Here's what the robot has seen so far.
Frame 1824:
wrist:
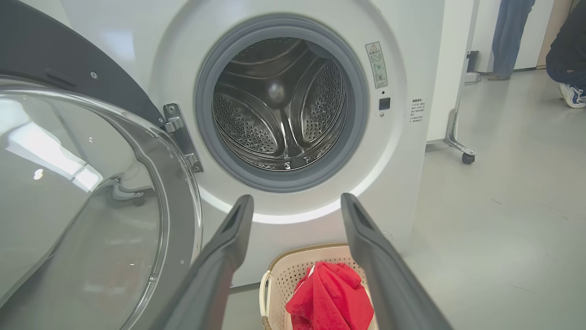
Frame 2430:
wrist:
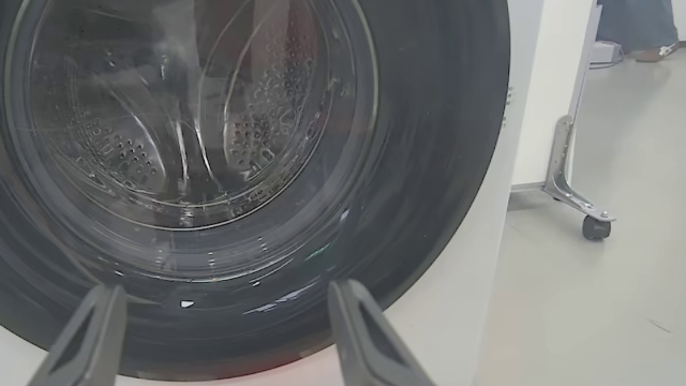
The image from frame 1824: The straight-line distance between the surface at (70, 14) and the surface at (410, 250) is 0.99 m.
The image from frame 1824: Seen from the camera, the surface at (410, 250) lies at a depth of 0.75 m.
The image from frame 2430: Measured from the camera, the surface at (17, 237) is 0.37 m away.
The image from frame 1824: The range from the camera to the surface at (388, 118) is 0.46 m.
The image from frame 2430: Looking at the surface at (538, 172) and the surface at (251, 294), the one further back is the surface at (538, 172).
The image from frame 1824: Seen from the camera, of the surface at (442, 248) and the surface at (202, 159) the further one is the surface at (442, 248).
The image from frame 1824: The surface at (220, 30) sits 0.35 m from the camera.
